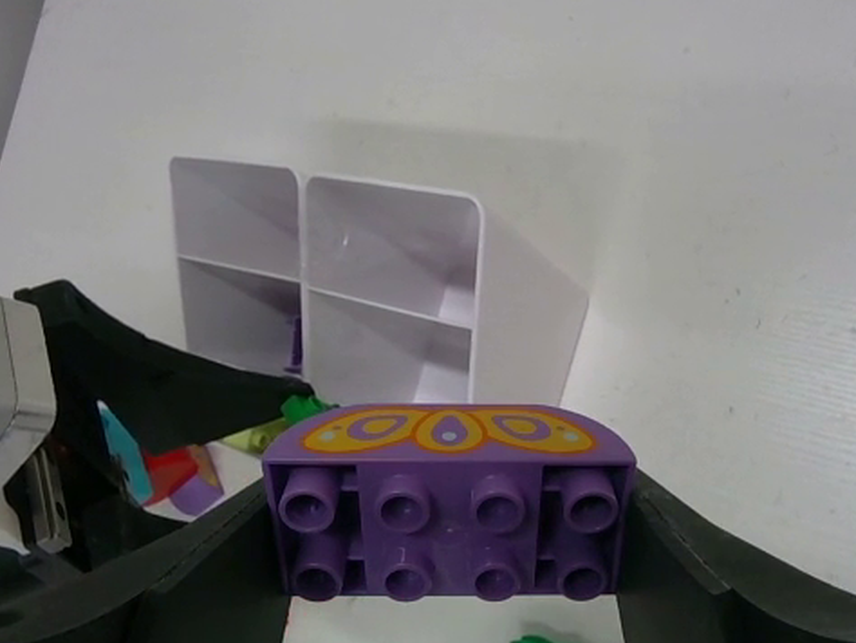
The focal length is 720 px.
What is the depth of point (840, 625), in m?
0.066
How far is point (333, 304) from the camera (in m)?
0.348
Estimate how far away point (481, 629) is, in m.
0.392
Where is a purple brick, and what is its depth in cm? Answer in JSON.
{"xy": [407, 503], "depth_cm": 12.0}
